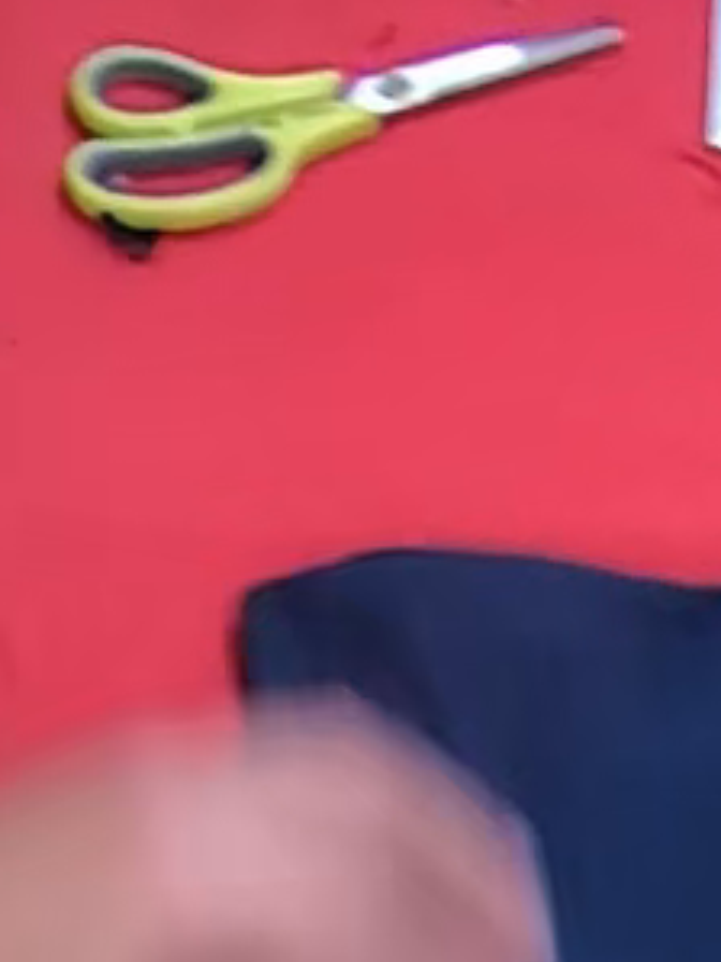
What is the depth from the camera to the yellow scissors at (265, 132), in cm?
57.9
